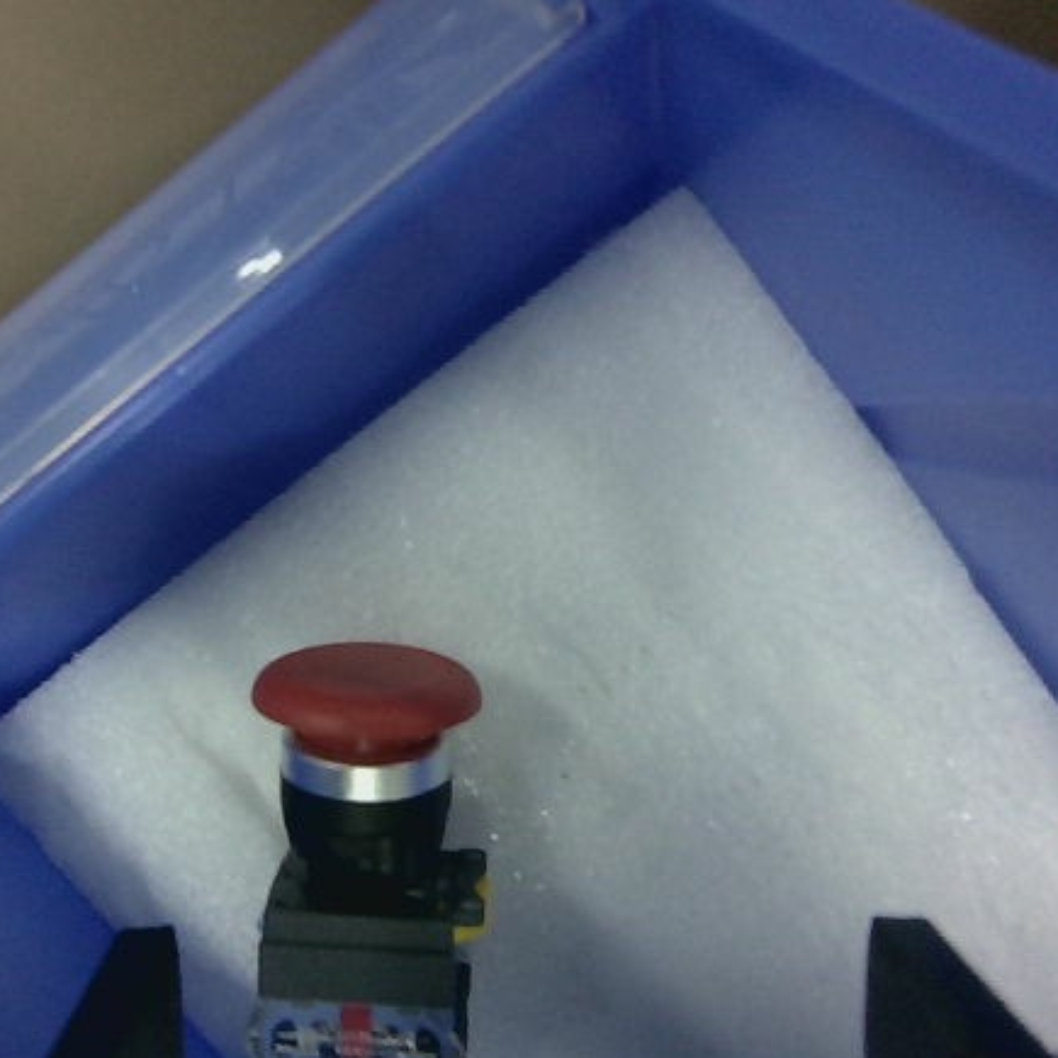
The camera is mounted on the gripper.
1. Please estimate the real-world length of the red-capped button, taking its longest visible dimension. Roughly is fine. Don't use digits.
Four centimetres.
